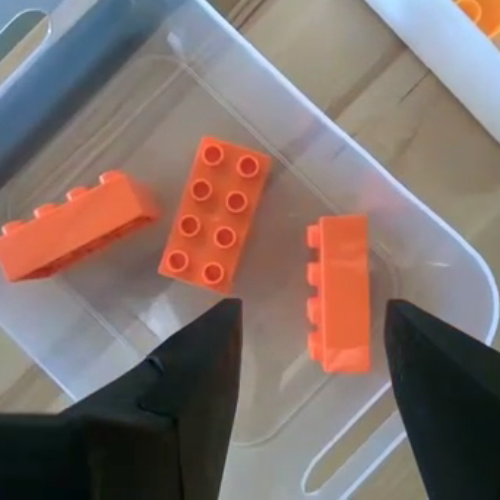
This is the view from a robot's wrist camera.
<question>In the photo, does the red-orange two-by-four studded block located at <221, 198> appear to the left of the hand? True or false?</question>
<answer>True</answer>
<question>Need depth of the red-orange two-by-four studded block located at <221, 198> from the camera. Reply in plain English.</question>
<answer>From where the picture was taken, the red-orange two-by-four studded block located at <221, 198> is about 0.204 m away.</answer>
<question>Find the gripper-frame vertical offset from the pointing axis to the red-orange two-by-four studded block located at <221, 198>. Reply in plain English.</question>
<answer>In the gripper frame, the red-orange two-by-four studded block located at <221, 198>'s up/down displacement from the approach line is 0.003 m up.</answer>
